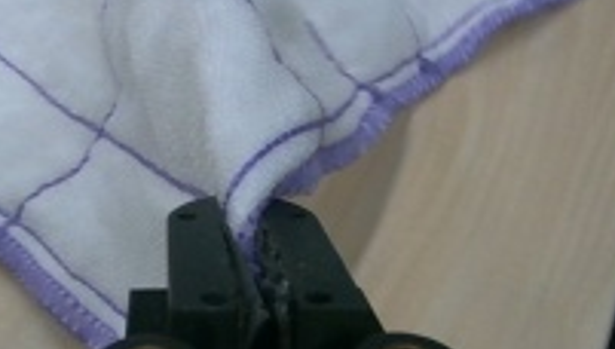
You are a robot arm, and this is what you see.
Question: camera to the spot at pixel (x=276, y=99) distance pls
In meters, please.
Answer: ~0.139 m.

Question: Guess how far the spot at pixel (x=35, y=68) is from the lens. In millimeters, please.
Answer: ~175 mm.

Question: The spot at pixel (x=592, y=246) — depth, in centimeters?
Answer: ~18.7 cm.

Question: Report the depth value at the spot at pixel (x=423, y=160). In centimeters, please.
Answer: ~19.3 cm.

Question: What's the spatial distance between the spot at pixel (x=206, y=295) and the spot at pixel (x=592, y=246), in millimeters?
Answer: ~138 mm.

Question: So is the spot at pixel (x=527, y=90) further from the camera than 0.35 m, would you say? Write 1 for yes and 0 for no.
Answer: 0

